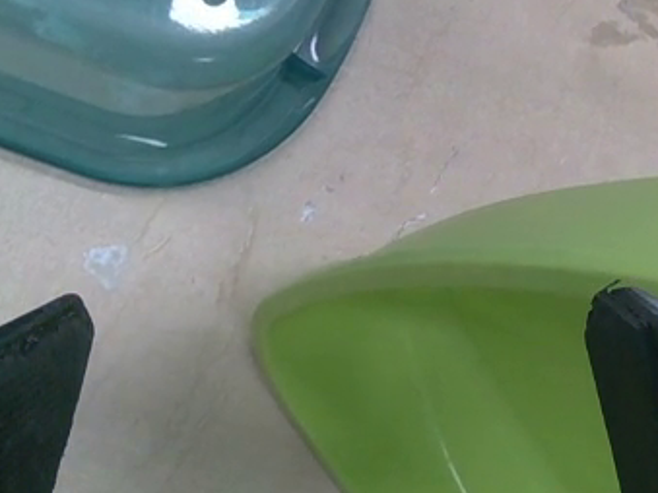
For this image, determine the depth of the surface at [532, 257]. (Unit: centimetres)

roughly 19.2 cm

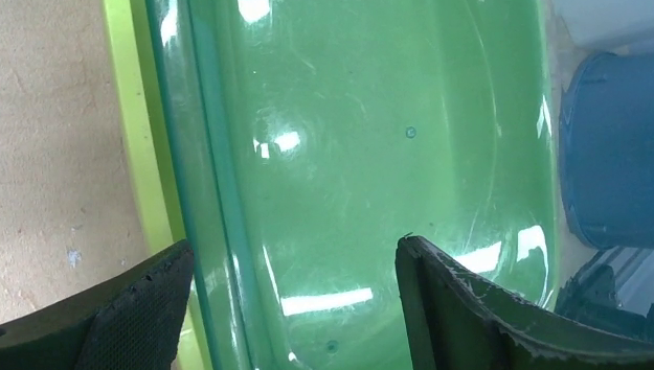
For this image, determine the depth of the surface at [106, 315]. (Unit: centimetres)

roughly 8.5 cm

